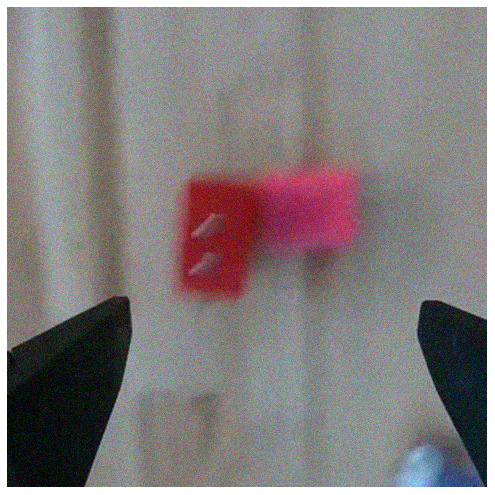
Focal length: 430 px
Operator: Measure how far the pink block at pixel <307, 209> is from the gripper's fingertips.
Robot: about 0.08m
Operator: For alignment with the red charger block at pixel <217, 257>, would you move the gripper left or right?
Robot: left
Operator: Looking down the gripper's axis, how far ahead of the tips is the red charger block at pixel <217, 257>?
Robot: about 0.05m
